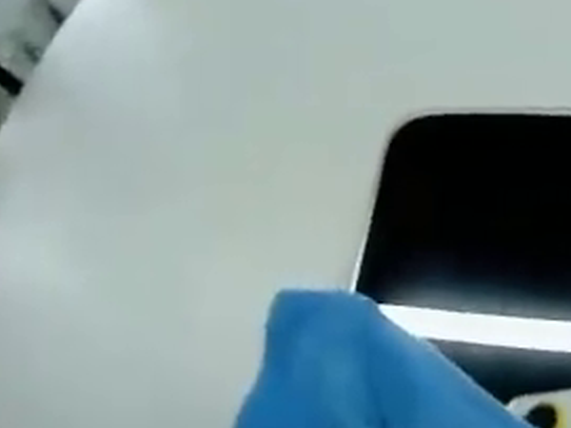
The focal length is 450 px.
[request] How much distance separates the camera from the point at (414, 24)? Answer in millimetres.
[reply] Roughly 207 mm
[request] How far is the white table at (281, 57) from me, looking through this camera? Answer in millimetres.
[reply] Roughly 249 mm
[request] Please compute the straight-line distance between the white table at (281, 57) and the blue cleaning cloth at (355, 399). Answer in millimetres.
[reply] Roughly 199 mm
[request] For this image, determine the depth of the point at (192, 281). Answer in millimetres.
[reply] Roughly 206 mm
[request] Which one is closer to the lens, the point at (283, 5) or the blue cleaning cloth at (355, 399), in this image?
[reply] The blue cleaning cloth at (355, 399)
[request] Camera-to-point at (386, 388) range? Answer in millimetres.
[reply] Roughly 109 mm
